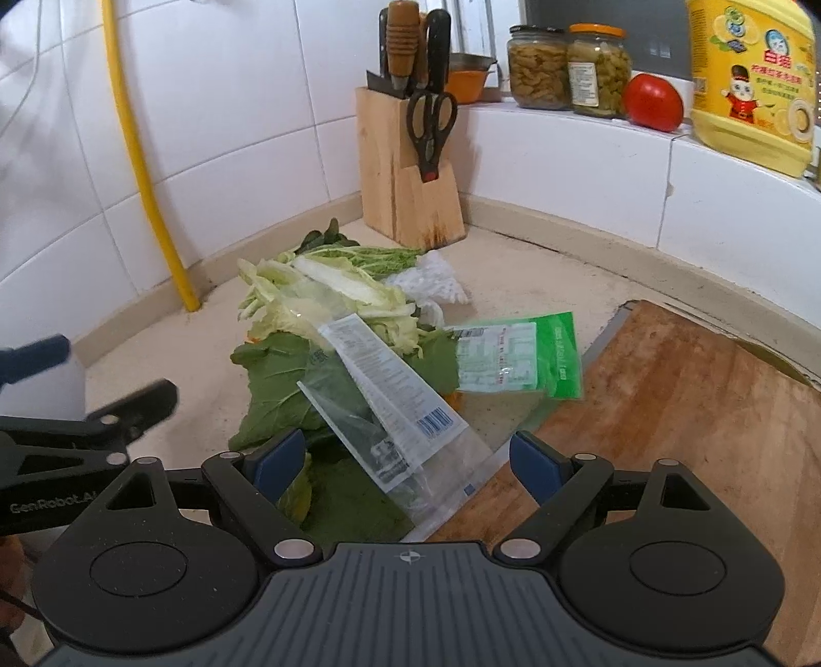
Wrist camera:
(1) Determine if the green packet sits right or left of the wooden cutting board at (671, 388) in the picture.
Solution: left
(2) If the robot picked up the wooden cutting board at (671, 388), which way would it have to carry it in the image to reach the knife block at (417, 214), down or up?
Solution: up
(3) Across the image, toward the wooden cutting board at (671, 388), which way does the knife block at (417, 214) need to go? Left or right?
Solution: right
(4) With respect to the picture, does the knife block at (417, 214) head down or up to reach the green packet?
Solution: down
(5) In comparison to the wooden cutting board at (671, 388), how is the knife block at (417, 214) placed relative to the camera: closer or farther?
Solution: farther
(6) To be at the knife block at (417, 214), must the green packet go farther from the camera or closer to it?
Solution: farther
